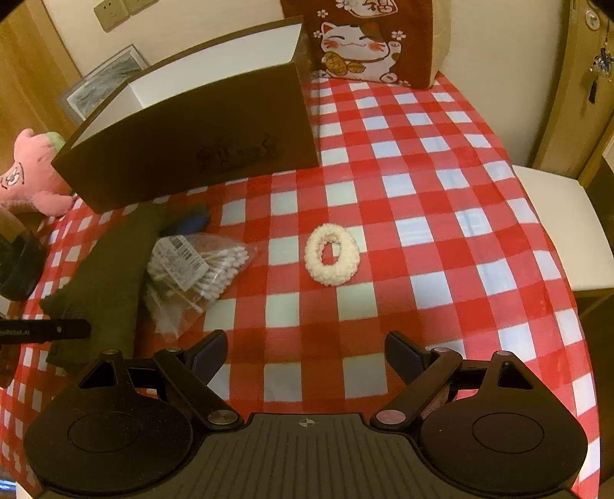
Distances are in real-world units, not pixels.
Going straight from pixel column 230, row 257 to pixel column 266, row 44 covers 35.9 cm.
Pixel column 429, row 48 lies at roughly 26.9 cm from the camera.
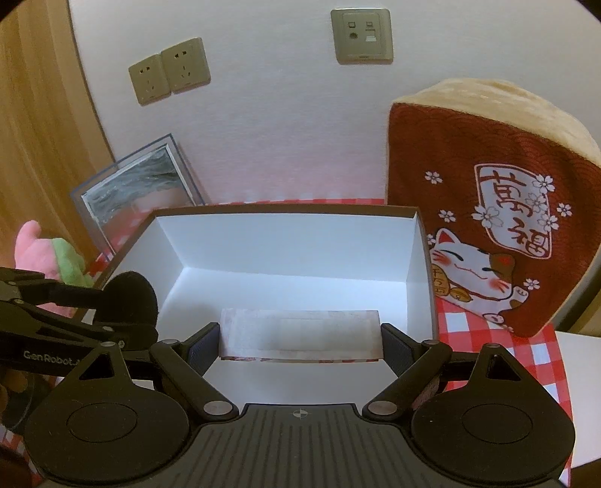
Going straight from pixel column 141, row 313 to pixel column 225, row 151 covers 38.5 cm.
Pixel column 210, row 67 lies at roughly 37.4 cm from the camera.
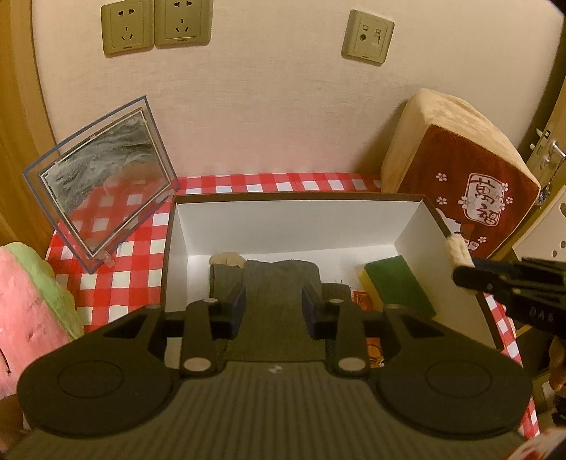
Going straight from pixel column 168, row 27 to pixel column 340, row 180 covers 42.6 cm.
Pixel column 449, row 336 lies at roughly 6.3 cm from the camera.
